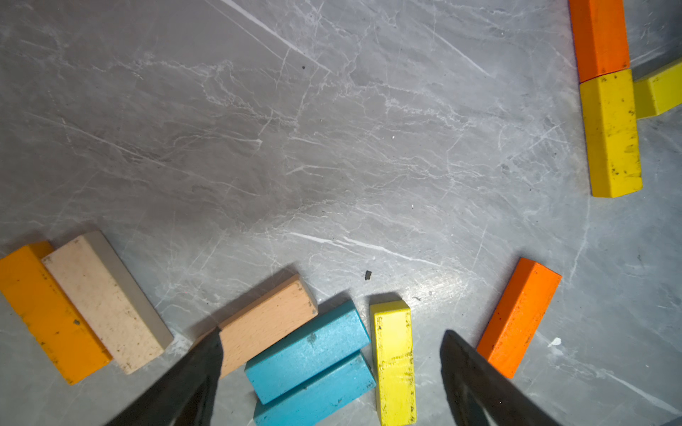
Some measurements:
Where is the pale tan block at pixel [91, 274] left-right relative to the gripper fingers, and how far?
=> left: 0.155 meters
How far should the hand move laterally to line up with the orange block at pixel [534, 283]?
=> right: 0.161 meters
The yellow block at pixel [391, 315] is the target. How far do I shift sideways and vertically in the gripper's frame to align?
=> right: 0.044 meters, down: 0.060 meters
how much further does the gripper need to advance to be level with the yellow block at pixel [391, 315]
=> 0.064 meters
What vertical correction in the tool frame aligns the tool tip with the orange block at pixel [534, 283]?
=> down: 0.048 meters
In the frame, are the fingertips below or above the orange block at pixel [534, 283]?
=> below
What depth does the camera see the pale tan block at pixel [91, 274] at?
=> 0.152 meters
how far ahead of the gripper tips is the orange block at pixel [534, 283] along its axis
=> 0.083 meters
